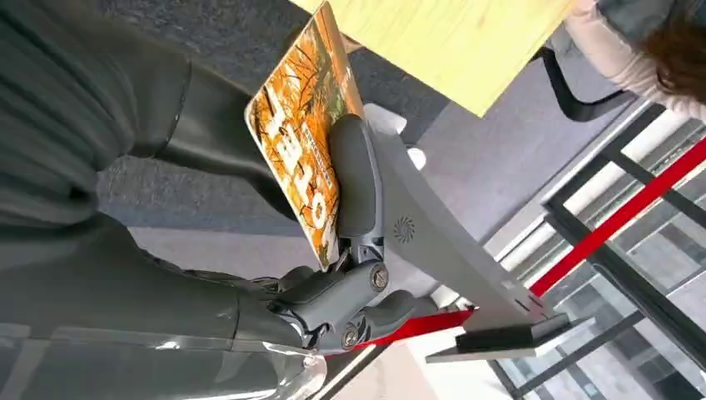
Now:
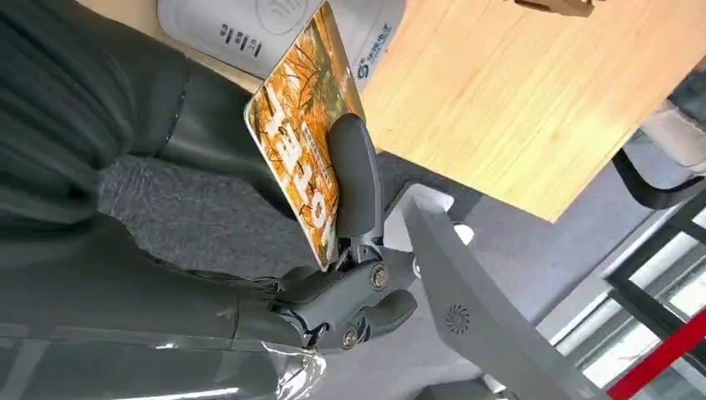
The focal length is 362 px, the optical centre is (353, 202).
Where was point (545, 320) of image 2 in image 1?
[491, 240]
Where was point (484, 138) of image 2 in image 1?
[413, 15]
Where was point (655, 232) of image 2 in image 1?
[589, 162]
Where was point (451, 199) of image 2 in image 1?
[404, 121]
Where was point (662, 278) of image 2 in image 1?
[591, 206]
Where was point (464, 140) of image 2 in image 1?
[394, 14]
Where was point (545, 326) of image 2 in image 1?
[491, 245]
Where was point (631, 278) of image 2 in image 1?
[565, 205]
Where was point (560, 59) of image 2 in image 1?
out of view
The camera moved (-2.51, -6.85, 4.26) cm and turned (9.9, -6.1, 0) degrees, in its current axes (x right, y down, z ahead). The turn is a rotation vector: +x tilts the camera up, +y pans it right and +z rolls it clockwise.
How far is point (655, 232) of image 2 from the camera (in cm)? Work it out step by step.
Match in image 1: (589, 162)
Lens distortion: small
Corrected for the turn = (589, 162) rotated by (-9.9, 6.1, 0) degrees = (647, 224)
Shift in x = 647 - 655 = -8 px, too small to triangulate
Depth ≈ 282.7 cm
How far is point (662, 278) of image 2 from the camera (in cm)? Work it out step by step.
Match in image 1: (591, 206)
Lens distortion: small
Corrected for the turn = (591, 206) rotated by (-9.9, 6.1, 0) degrees = (656, 272)
Shift in x = 656 - 662 = -6 px, too small to triangulate
Depth ≈ 297.2 cm
